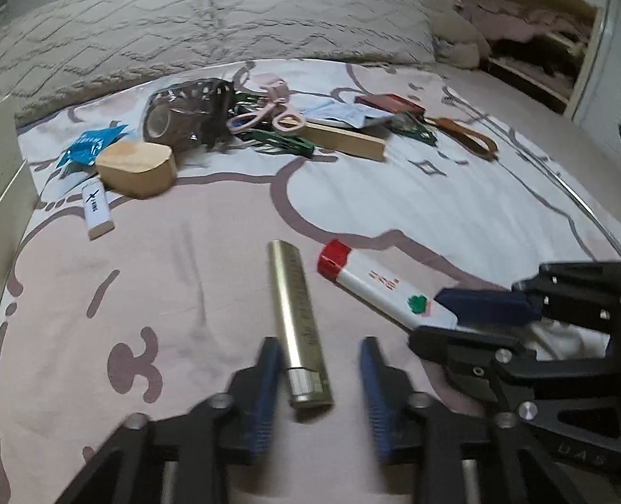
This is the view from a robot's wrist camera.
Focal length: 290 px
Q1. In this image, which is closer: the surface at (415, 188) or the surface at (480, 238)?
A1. the surface at (480, 238)

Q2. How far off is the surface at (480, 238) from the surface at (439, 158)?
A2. 115 mm

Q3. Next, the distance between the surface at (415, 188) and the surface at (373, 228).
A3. 66 mm

